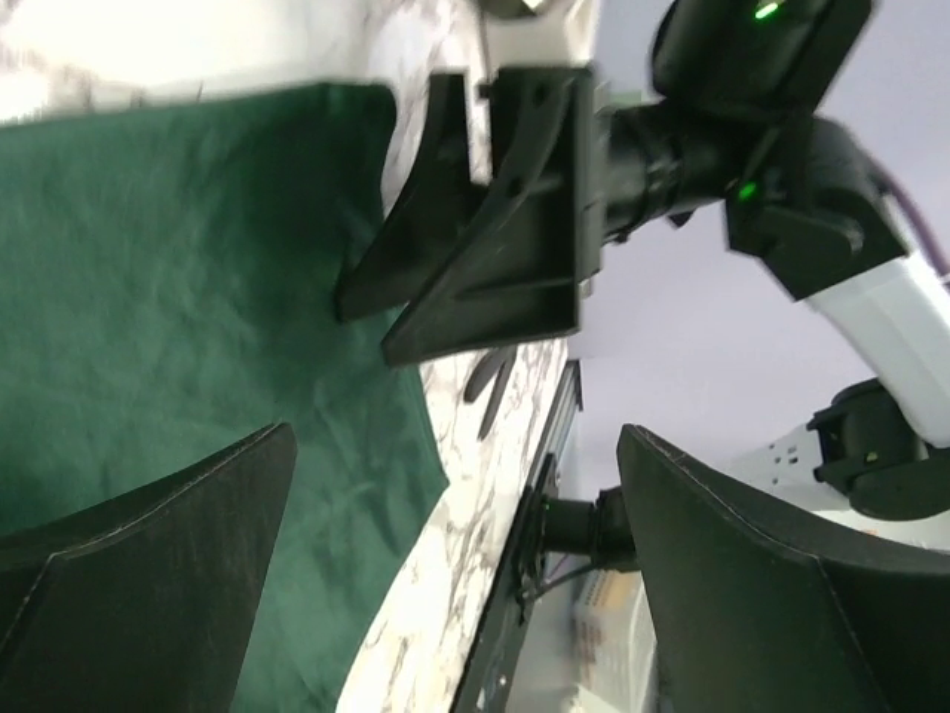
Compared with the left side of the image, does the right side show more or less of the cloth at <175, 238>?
less
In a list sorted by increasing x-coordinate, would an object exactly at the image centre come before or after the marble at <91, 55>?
after
